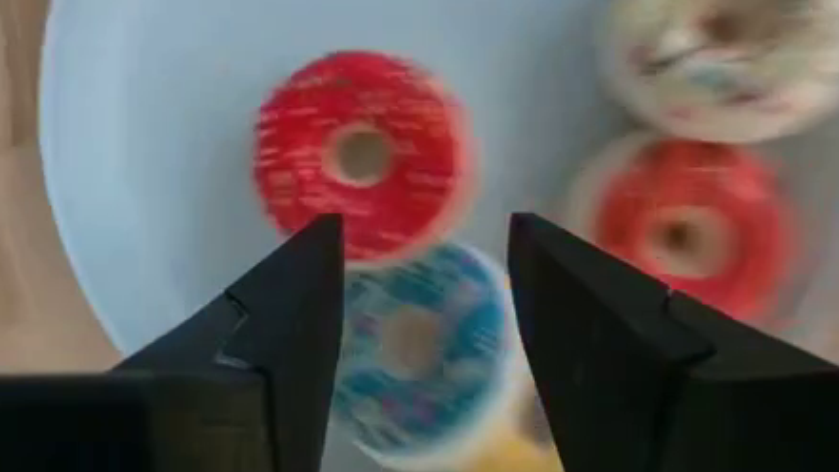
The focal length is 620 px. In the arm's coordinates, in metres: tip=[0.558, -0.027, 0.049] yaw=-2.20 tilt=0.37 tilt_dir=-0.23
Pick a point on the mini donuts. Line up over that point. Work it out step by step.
Mini donuts: at (360, 158)
Going straight down, the gripper lands at: (447, 227)
Offset right in the picture ~ -0.020 m
Offset up in the picture ~ 0.015 m
Picture right, in the arm's axes = (cos(yaw), sin(yaw)) = (cos(-2.20), sin(-2.20)) = (-0.589, -0.808)
Picture up, in the arm's axes = (-sin(yaw), cos(yaw)) = (0.808, -0.589)
Move = offset right * picture right + offset up * picture up = -0.020 * (-0.589, -0.808) + 0.015 * (0.808, -0.589) = (0.024, 0.007) m
Goal = tip + move = (0.558, -0.027) + (0.024, 0.007) = (0.582, -0.020) m
Length of the move = sqrt(0.024**2 + 0.007**2) = 0.025 m
Lined up before the move (within 0.02 m)? 0.025 >= 0.02, so no
